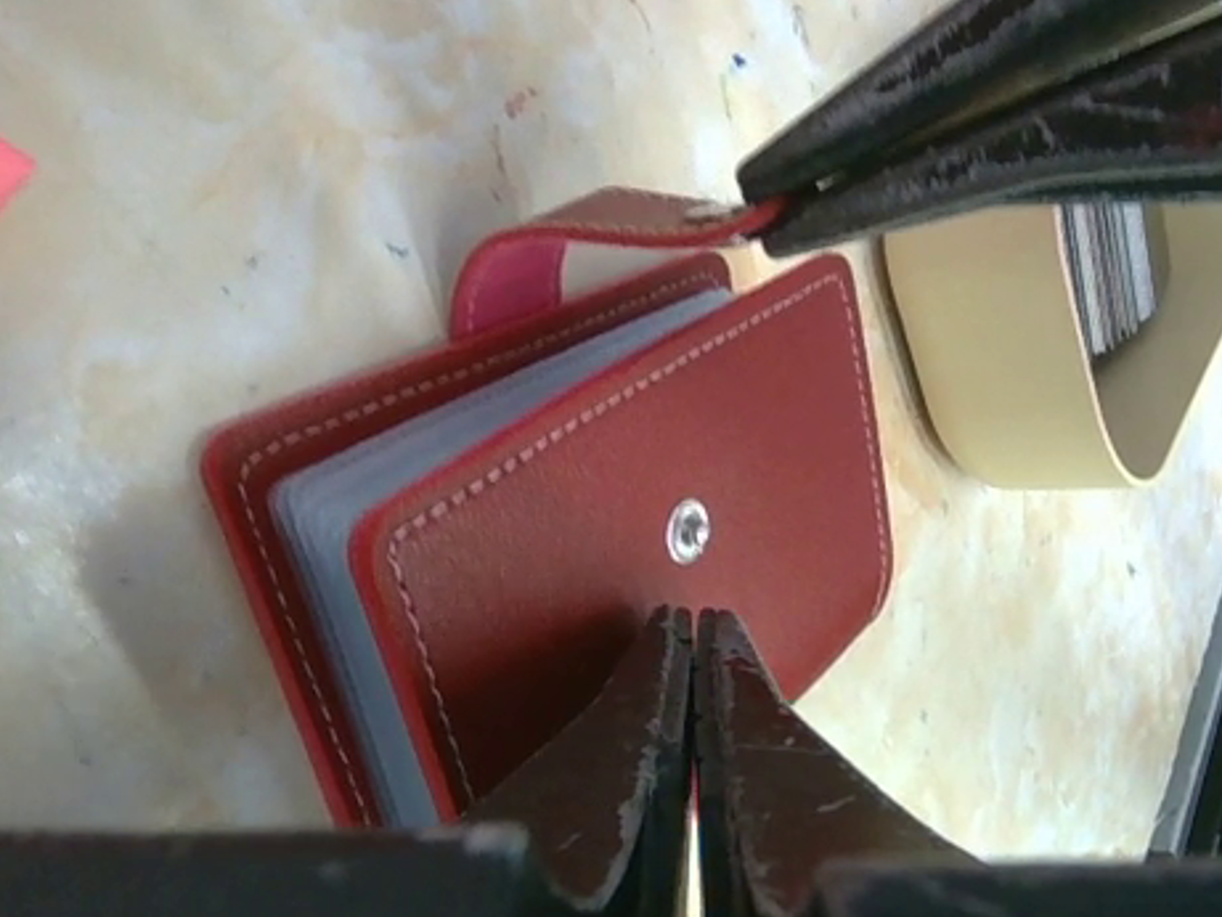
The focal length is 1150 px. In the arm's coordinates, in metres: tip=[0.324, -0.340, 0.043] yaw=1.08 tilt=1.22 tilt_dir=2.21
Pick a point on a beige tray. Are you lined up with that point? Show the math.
Beige tray: pixel (1051, 420)
Spot straight below the gripper: (528, 638)
Offset right in the picture ≈ 0.119 m
Offset up in the picture ≈ 0.048 m
Picture right, in the arm's axes = (cos(yaw), sin(yaw)) = (cos(1.08), sin(1.08)) = (0.471, 0.882)
Picture up, in the arm's axes = (-sin(yaw), cos(yaw)) = (-0.882, 0.471)
Move = offset right * picture right + offset up * picture up = 0.119 * (0.471, 0.882) + 0.048 * (-0.882, 0.471) = (0.014, 0.128) m
New position = tip + move = (0.324, -0.340) + (0.014, 0.128) = (0.338, -0.212) m
Distance to move = sqrt(0.014^2 + 0.128^2) = 0.129 m
Lined up (within 0.02 m)? 0.129 >= 0.02, so no
